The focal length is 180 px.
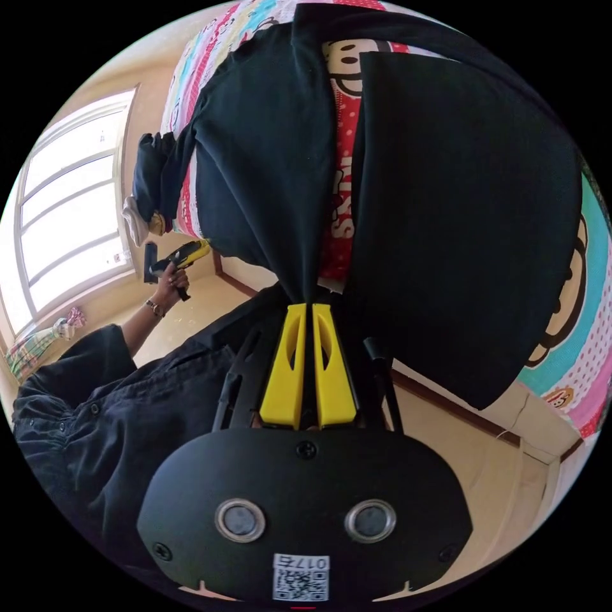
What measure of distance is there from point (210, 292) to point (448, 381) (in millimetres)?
1745

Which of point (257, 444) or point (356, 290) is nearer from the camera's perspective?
point (257, 444)

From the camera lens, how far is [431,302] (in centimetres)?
13.9

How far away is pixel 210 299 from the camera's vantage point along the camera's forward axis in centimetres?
142.5

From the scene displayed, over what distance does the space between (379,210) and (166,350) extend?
4.200ft

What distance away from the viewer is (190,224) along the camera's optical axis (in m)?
0.502

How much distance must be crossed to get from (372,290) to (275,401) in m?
0.141

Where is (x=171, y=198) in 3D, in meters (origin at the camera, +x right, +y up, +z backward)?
(-0.572, 0.475, -0.531)

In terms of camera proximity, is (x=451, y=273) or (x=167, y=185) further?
(x=167, y=185)

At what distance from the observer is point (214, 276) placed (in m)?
1.804

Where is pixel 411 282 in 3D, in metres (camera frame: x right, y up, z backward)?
(0.094, 0.025, -0.143)

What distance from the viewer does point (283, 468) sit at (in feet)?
0.127

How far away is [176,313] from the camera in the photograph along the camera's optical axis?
1206 mm

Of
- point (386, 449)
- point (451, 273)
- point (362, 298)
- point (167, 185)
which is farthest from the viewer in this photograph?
point (167, 185)

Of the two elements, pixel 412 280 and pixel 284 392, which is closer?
pixel 284 392

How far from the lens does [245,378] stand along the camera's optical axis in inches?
2.82

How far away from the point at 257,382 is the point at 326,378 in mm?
29

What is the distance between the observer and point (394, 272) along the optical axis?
149mm

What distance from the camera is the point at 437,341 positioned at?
145 millimetres

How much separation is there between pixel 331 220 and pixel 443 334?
17.7cm

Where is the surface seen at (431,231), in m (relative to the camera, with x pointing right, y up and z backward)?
(0.103, 0.066, -0.118)

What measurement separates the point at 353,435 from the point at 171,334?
137.1cm

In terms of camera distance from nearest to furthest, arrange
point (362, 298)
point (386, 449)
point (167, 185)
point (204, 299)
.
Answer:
point (386, 449)
point (362, 298)
point (167, 185)
point (204, 299)
